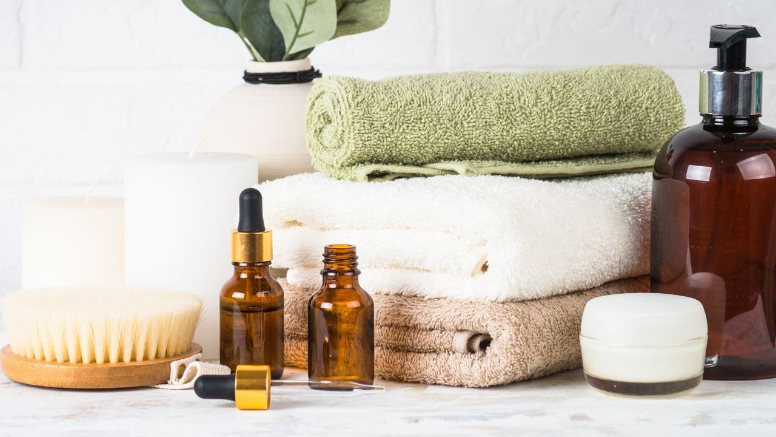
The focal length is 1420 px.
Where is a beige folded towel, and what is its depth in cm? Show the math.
Location: (465, 335)
Endpoints: (288, 342), (648, 288)
Size in the image = sqrt((648 - 288)^2 + (342 - 288)^2) = 364 px
Physical size: about 19.4 cm
Depth = focal length * physical size / size in the image = 1420 * 19.4 / 364 = 75.7 cm
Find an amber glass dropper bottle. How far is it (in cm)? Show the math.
Location: (252, 295)
Endpoints: (249, 188), (254, 364)
Size in the image = sqrt((254 - 249)^2 + (364 - 188)^2) = 176 px
Physical size: about 9.5 cm
Depth = focal length * physical size / size in the image = 1420 * 9.5 / 176 = 76.6 cm
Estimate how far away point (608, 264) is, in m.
0.80
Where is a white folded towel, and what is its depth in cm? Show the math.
Location: (465, 232)
Endpoints: (269, 226), (648, 235)
Size in the image = sqrt((648 - 269)^2 + (235 - 226)^2) = 379 px
Physical size: about 20.7 cm
Depth = focal length * physical size / size in the image = 1420 * 20.7 / 379 = 77.6 cm
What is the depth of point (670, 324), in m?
0.72
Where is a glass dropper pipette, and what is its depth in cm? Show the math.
Location: (260, 385)
Endpoints: (194, 386), (383, 388)
Size in the image = sqrt((383 - 194)^2 + (388 - 386)^2) = 189 px
Physical size: about 9.5 cm
Depth = focal length * physical size / size in the image = 1420 * 9.5 / 189 = 71.4 cm
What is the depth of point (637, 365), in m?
0.72
